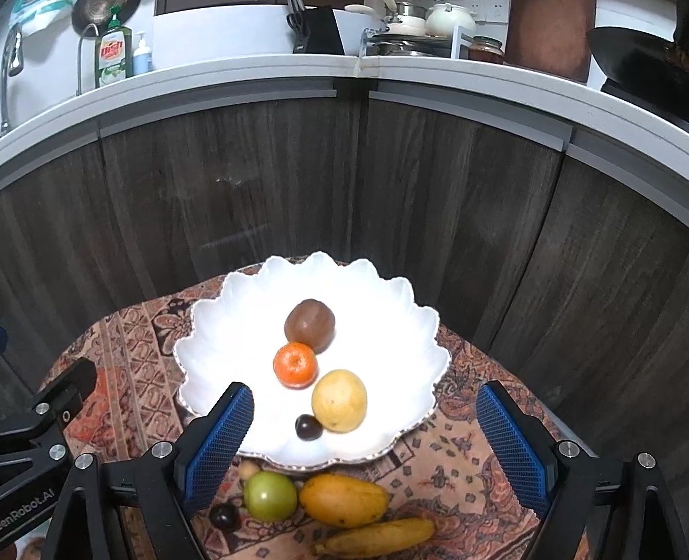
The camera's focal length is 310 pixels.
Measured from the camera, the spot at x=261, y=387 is 32.3 centimetres away.
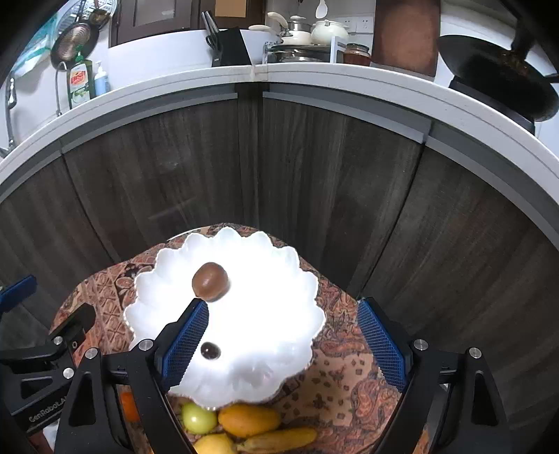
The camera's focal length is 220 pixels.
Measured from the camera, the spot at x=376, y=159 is 25.9 centimetres away.
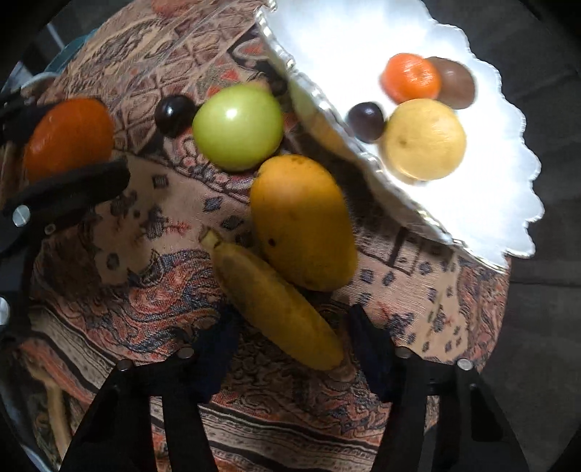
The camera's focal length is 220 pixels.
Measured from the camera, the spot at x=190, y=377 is 6.4 centimetres away.
